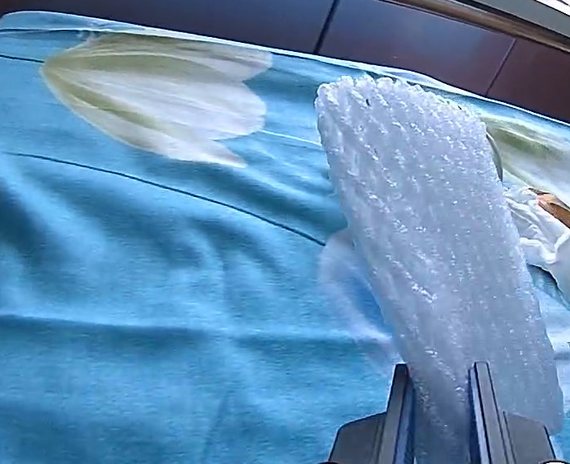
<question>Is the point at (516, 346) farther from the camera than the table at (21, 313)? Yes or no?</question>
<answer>no</answer>
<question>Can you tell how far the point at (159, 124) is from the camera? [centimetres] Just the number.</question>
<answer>27.9</answer>
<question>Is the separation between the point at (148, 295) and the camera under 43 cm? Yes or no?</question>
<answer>yes</answer>
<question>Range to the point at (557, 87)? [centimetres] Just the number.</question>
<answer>82.5</answer>
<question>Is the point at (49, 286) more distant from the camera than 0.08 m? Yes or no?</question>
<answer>yes</answer>
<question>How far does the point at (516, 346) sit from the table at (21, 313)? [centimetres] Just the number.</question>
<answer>17.0</answer>
